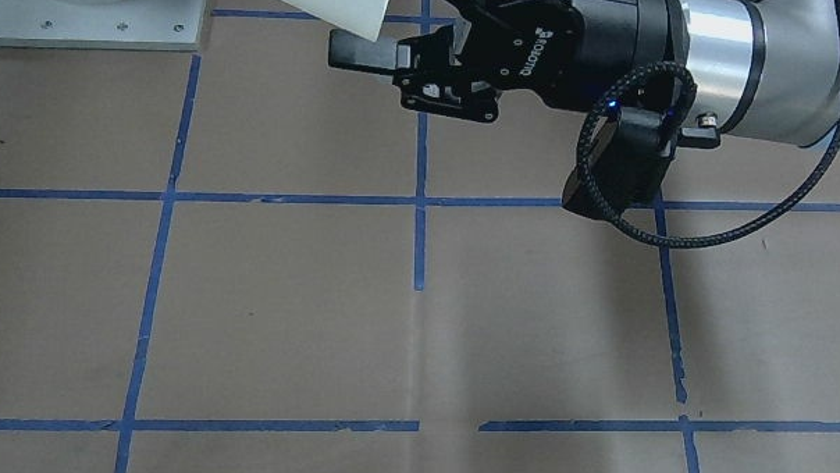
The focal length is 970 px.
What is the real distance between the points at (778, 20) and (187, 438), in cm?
58.9
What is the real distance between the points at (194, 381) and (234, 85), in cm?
34.2
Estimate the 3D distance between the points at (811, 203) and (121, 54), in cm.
74.8
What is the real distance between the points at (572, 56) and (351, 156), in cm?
52.4
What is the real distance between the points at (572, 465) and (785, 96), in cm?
41.2
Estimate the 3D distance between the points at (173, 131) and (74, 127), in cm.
10.0
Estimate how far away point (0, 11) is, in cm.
104.8
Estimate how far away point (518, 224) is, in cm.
96.0
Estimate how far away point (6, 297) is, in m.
0.899
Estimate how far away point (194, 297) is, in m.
0.906
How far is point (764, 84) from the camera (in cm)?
53.0
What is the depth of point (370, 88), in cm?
103.4
